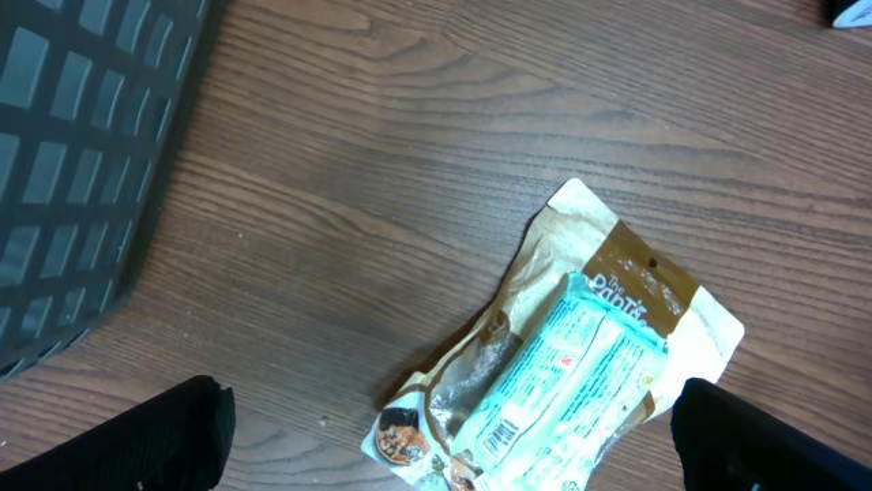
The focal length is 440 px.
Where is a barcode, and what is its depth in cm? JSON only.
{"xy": [500, 437], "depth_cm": 25.5}
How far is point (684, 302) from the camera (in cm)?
28.5
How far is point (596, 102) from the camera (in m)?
0.29
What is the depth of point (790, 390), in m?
0.31
